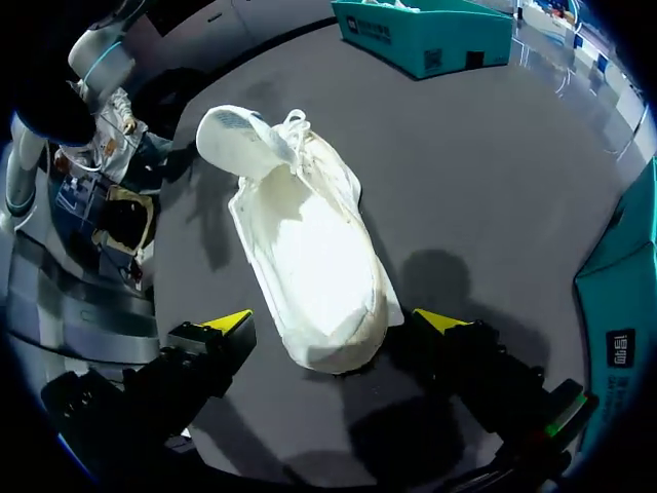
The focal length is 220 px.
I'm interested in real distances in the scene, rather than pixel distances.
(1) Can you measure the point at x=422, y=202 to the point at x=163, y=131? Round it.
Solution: Around 286 cm
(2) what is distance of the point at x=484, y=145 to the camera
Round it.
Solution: Around 22 cm
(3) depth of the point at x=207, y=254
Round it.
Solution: Around 29 cm
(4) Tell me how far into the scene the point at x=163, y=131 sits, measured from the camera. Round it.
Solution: Around 178 cm
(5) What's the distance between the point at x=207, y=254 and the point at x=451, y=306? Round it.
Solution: Around 32 cm
